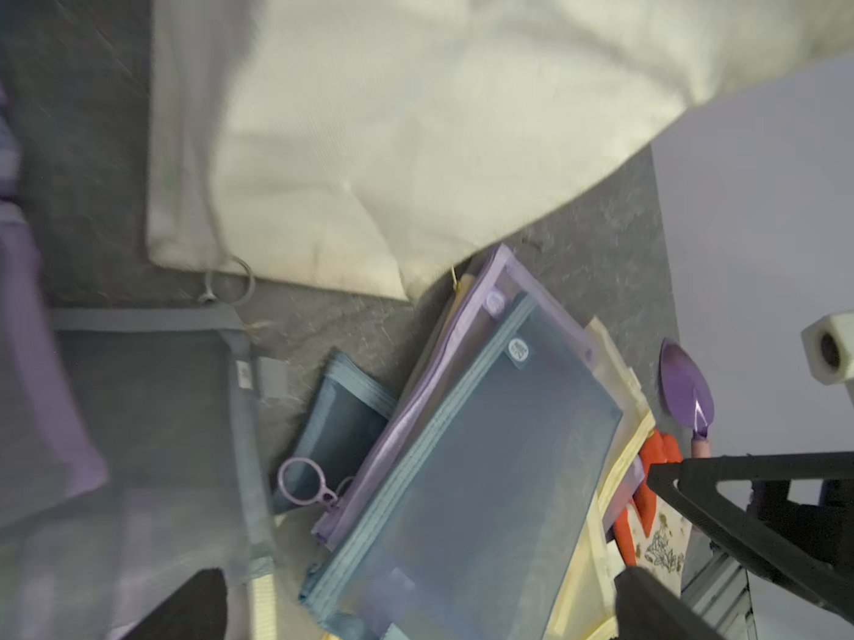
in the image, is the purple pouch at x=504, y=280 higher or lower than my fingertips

The purple pouch at x=504, y=280 is higher in the image.

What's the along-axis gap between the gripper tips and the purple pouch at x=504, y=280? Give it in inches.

I'd say 8.9 inches.

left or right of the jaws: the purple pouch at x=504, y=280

Confirmed: right.

